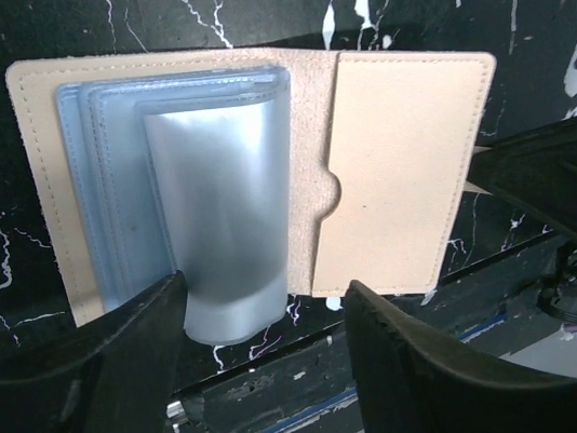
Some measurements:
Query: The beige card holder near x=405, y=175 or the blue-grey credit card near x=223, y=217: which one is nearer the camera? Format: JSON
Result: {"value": "blue-grey credit card"}
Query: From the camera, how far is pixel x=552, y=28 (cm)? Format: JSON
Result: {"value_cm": 20.1}
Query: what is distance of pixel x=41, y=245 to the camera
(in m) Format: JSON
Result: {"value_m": 0.138}
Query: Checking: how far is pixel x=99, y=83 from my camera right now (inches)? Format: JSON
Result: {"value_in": 4.8}
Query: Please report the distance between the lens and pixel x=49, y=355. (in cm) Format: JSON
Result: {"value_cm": 7.3}
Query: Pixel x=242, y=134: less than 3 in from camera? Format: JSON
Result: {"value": false}
